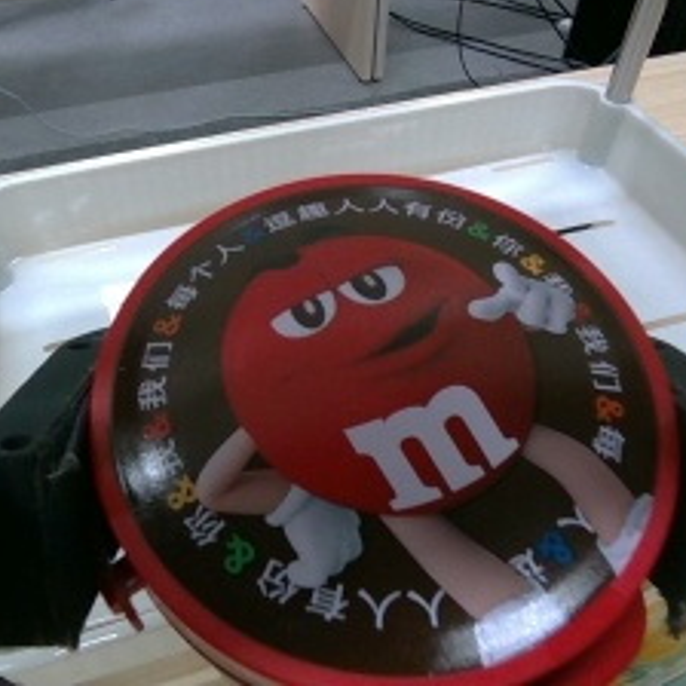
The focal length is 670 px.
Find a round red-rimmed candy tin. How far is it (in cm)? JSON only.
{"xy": [387, 439], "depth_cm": 7.4}
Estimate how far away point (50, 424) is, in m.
0.073
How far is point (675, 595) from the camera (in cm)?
7.8
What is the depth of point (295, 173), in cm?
32.1
